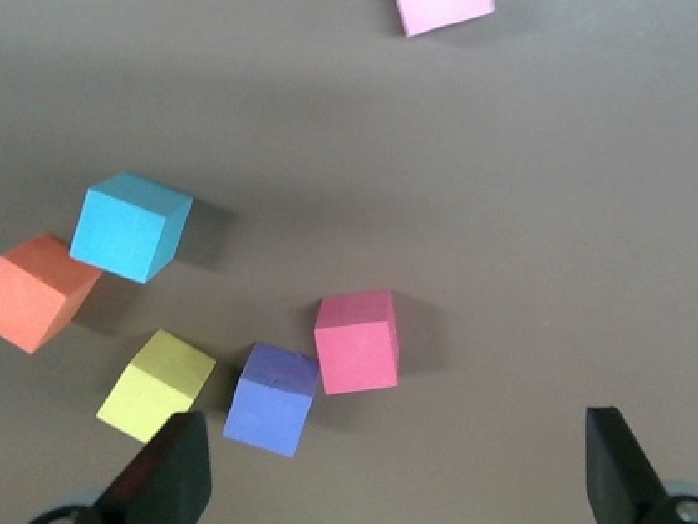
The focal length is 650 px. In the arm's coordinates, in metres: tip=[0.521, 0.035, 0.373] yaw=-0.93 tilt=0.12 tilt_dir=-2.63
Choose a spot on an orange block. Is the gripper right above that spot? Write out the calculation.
Orange block: at (35, 288)
Going straight down, the gripper lands at: (429, 146)
Offset right in the image ≈ -0.306 m
Offset up in the image ≈ -0.095 m
Image right, in the arm's axes = (cos(yaw), sin(yaw)) = (cos(-0.93), sin(-0.93)) = (0.598, -0.802)
Image up, in the arm's axes = (-sin(yaw), cos(yaw)) = (0.802, 0.598)
Move = offset right * image right + offset up * image up = -0.306 * (0.598, -0.802) + (-0.095) * (0.802, 0.598) = (-0.259, 0.189) m
New position = tip + move = (0.521, 0.035) + (-0.259, 0.189) = (0.262, 0.224) m
Distance to move = sqrt((-0.259)^2 + 0.189^2) = 0.321 m
Lined up (within 0.02 m)? 0.321 >= 0.02, so no
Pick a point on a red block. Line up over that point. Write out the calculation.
Red block: at (358, 345)
Going straight down, the gripper lands at: (429, 146)
Offset right in the image ≈ -0.059 m
Offset up in the image ≈ -0.147 m
Image right, in the arm's axes = (cos(yaw), sin(yaw)) = (cos(-0.93), sin(-0.93)) = (0.598, -0.802)
Image up, in the arm's axes = (-sin(yaw), cos(yaw)) = (0.802, 0.598)
Move = offset right * image right + offset up * image up = -0.059 * (0.598, -0.802) + (-0.147) * (0.802, 0.598) = (-0.153, -0.041) m
New position = tip + move = (0.521, 0.035) + (-0.153, -0.041) = (0.368, -0.006) m
Distance to move = sqrt((-0.153)^2 + (-0.041)^2) = 0.158 m
Already lined up (within 0.02 m)? 0.158 >= 0.02, so no
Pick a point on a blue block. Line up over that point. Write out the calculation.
Blue block: at (132, 220)
Going straight down, the gripper lands at: (429, 146)
Offset right in the image ≈ -0.223 m
Offset up in the image ≈ -0.040 m
Image right, in the arm's axes = (cos(yaw), sin(yaw)) = (cos(-0.93), sin(-0.93)) = (0.598, -0.802)
Image up, in the arm's axes = (-sin(yaw), cos(yaw)) = (0.802, 0.598)
Move = offset right * image right + offset up * image up = -0.223 * (0.598, -0.802) + (-0.040) * (0.802, 0.598) = (-0.165, 0.155) m
New position = tip + move = (0.521, 0.035) + (-0.165, 0.155) = (0.356, 0.190) m
Distance to move = sqrt((-0.165)^2 + 0.155^2) = 0.226 m
Already lined up (within 0.02 m)? 0.226 >= 0.02, so no
